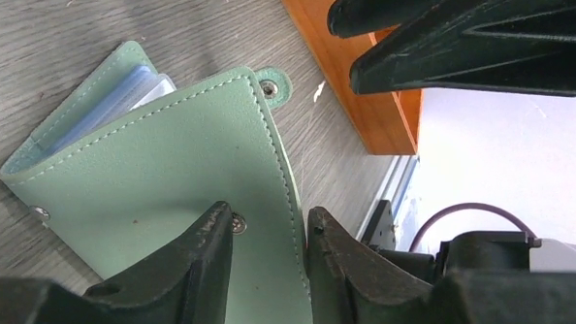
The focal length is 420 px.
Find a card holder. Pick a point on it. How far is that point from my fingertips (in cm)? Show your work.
Where the fingertips would meet: at (267, 212), depth ≈ 14.9 cm
Card holder: at (121, 190), depth ≈ 12.9 cm
Ahead = object depth - fingertip depth = 12.9 - 14.9 = -2.0 cm
Right of the fingertips ≈ -4.5 cm
Down from the fingertips ≈ -0.9 cm
Straight-line distance = √(ahead² + right² + down²) = √((-2.0)² + (-4.5)² + (-0.9)²) = 5.0 cm
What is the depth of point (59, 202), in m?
0.13
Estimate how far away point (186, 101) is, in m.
0.12
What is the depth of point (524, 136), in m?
0.58
